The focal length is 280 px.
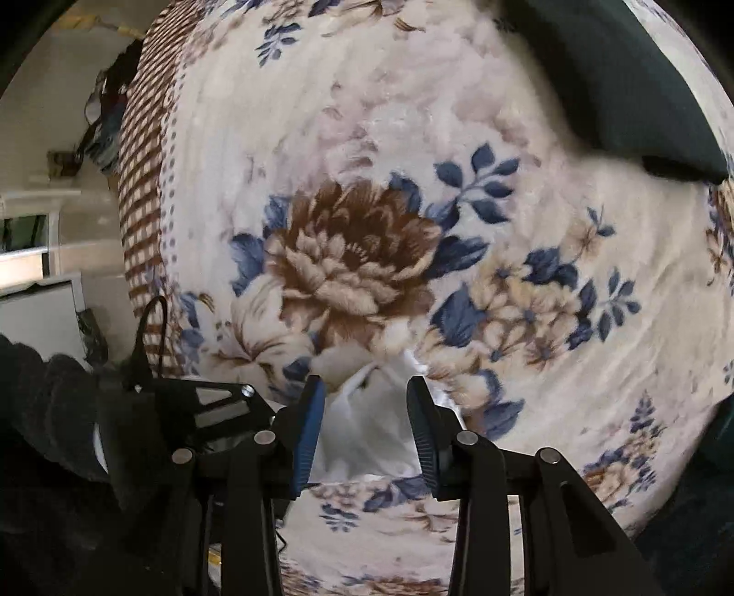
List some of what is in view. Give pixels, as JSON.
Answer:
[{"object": "garment", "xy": [363, 427]}]

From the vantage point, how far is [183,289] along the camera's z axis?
0.298 metres

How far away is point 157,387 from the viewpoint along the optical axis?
0.141 meters

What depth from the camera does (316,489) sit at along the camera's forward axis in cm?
29.8

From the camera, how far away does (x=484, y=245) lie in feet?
0.680

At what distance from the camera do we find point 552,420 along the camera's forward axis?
210 mm

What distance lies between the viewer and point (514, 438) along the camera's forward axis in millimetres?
223

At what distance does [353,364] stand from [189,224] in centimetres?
24.5

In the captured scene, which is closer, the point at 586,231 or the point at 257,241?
the point at 586,231

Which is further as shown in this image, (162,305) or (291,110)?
(162,305)

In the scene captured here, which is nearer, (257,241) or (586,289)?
(586,289)

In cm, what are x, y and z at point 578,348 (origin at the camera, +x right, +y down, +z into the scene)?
(18.1, 3.1, 19.5)

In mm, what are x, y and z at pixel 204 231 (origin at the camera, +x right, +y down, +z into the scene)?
(-177, -89, 274)

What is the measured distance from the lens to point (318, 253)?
0.245 m

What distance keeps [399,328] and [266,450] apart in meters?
0.179

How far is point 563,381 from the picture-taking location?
203mm

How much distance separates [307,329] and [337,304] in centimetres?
3.8

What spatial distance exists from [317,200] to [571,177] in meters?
0.221
